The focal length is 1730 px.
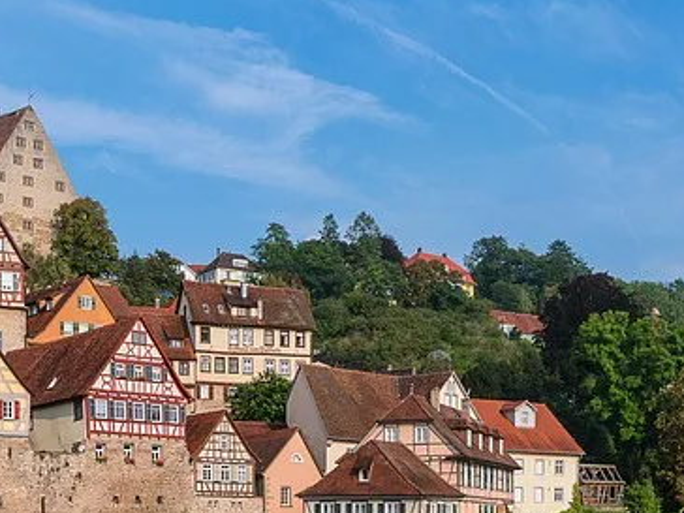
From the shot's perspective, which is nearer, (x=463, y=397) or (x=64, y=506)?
(x=64, y=506)

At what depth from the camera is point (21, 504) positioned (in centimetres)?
5909

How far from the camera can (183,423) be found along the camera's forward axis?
6364cm

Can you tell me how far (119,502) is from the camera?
61427 millimetres

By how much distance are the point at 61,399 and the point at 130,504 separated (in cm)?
461

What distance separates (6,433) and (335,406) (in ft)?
56.3

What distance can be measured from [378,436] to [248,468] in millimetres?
7177

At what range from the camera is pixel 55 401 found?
206 feet

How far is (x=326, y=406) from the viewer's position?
71720 mm

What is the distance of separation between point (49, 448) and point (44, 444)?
0.39 metres

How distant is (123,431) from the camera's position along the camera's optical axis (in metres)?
62.1

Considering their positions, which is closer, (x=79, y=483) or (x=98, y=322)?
(x=79, y=483)

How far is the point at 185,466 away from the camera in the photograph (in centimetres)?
6349

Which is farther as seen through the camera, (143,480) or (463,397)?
(463,397)

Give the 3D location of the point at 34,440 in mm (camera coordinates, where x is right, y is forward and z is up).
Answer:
(-11445, 63922, -6864)

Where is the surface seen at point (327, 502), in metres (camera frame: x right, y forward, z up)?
(-0.50, 60.47, -8.61)

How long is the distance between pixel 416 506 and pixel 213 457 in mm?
9957

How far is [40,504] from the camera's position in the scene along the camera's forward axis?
59.5 m

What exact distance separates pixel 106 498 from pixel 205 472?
203 inches

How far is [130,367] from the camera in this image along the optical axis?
6243cm

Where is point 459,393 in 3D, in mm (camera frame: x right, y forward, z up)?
(5364, 79782, -6297)
